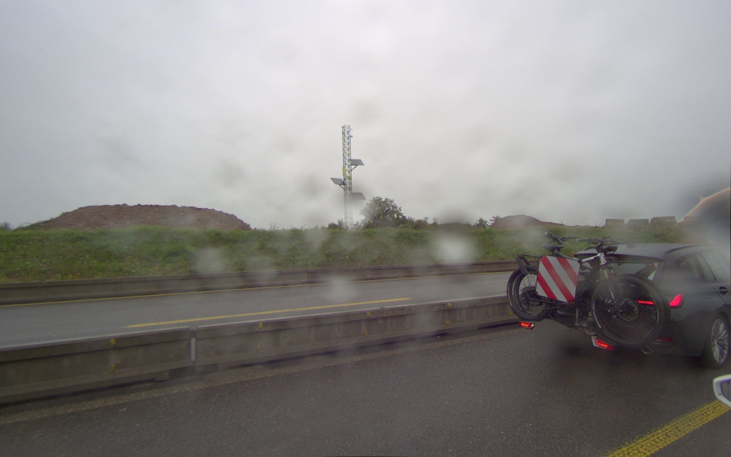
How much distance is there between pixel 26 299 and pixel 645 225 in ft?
165

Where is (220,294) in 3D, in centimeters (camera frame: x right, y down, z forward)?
(-381, 158, 966)

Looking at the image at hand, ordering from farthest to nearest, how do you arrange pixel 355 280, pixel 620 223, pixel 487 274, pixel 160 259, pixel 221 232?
pixel 620 223 > pixel 221 232 > pixel 160 259 > pixel 355 280 > pixel 487 274

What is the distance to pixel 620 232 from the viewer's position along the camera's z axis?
126ft

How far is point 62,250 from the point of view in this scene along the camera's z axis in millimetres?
15479

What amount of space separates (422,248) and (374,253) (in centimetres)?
376

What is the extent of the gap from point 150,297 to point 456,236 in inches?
820

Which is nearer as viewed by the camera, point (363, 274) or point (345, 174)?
point (363, 274)

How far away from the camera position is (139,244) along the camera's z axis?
56.2ft

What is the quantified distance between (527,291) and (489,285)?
439 mm

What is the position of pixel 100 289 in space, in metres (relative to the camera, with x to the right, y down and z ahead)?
(-6.94, 1.44, 9.73)

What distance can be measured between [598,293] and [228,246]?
57.4 ft

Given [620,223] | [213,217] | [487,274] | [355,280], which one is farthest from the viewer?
[620,223]

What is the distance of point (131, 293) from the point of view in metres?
9.83

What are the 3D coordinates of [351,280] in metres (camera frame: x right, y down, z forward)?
(-0.59, 1.63, 12.80)

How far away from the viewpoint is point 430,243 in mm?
24780

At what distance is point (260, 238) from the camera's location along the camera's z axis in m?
20.1

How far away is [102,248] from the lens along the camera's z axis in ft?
52.9

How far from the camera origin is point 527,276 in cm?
452

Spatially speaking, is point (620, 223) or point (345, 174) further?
point (620, 223)

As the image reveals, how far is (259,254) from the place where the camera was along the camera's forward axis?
18.6m

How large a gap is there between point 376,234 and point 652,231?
33.9 metres

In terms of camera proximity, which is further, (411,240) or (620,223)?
(620,223)
